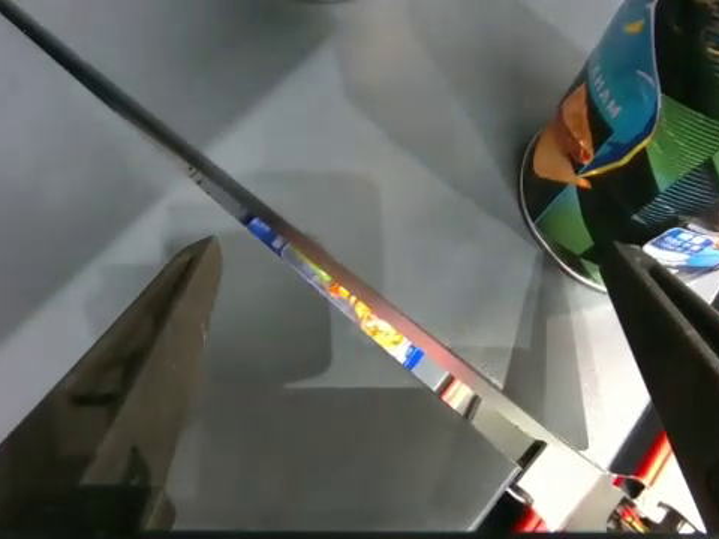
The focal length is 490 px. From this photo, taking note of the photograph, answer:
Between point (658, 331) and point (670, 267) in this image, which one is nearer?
point (658, 331)

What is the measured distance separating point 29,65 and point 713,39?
0.199 m

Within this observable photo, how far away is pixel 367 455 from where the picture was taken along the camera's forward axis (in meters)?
0.132

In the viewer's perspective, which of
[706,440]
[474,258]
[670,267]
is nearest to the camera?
[706,440]

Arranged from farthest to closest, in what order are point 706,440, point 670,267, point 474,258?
point 474,258 → point 670,267 → point 706,440

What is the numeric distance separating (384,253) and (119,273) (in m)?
0.080

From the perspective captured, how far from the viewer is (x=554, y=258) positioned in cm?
14.7

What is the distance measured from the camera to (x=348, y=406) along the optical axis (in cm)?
13.6

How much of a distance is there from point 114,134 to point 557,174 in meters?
0.140

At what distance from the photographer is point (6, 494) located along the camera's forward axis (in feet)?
0.213

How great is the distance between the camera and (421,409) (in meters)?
0.135

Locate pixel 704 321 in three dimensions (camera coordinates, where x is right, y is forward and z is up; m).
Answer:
(0.069, 0.095, -0.010)

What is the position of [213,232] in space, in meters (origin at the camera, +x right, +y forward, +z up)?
(-0.045, 0.153, 0.011)

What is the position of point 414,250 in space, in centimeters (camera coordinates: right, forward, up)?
(1.7, 15.0, 0.5)

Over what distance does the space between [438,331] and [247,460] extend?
0.063 metres

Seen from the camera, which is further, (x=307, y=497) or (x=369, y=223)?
(x=369, y=223)

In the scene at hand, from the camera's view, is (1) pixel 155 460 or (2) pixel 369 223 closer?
(1) pixel 155 460

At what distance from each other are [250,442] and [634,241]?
11.3cm

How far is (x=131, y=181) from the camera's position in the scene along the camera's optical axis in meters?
0.159

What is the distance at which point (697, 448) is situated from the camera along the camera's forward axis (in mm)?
87

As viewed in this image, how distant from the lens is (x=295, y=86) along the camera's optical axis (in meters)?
0.169

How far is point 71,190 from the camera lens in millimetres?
159

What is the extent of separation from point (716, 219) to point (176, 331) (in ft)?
0.373
